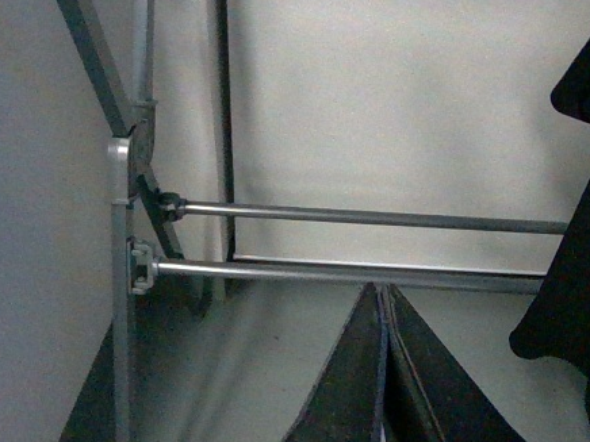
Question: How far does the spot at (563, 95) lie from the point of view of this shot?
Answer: 30.4 inches

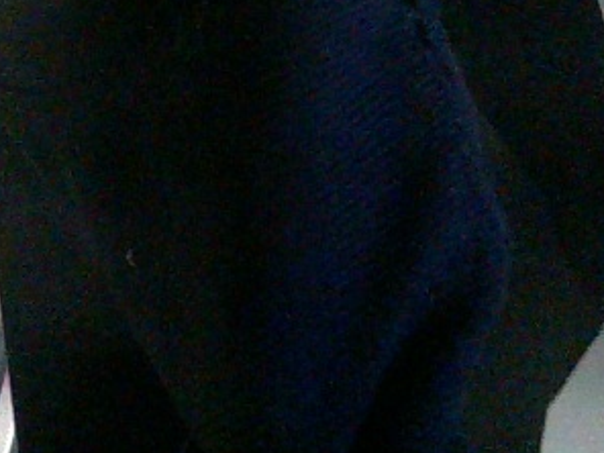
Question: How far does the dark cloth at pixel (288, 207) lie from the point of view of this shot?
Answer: 2.5 inches

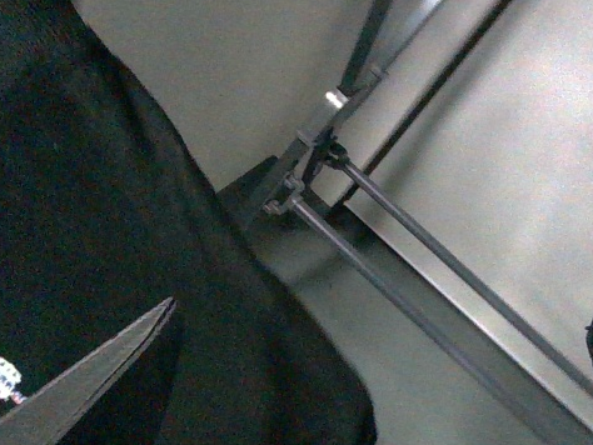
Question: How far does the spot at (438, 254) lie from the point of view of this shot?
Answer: 40.0 inches

